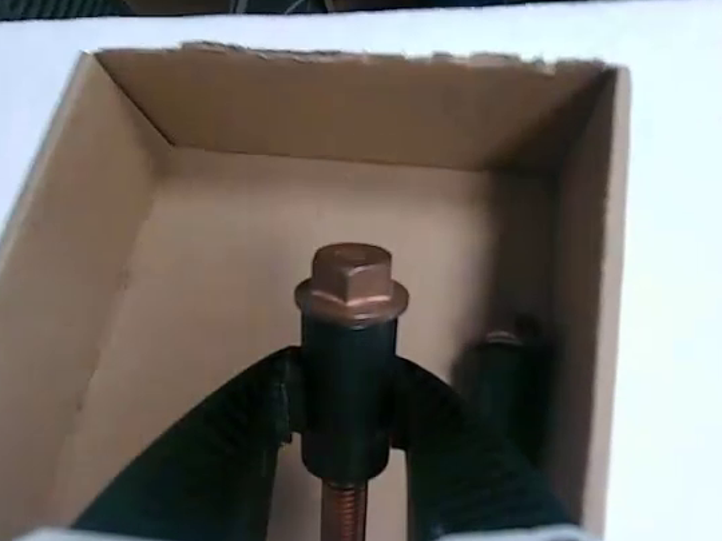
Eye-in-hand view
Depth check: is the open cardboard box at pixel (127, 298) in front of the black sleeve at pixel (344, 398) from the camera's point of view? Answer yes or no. No.
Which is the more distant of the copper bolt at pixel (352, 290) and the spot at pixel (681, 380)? The spot at pixel (681, 380).
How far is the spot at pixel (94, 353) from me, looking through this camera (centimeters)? 19.8 centimeters.
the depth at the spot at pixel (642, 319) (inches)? 7.0 inches.
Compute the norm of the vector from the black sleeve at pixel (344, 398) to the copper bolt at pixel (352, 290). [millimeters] 23 millimeters.
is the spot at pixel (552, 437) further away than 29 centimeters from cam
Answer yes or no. No.
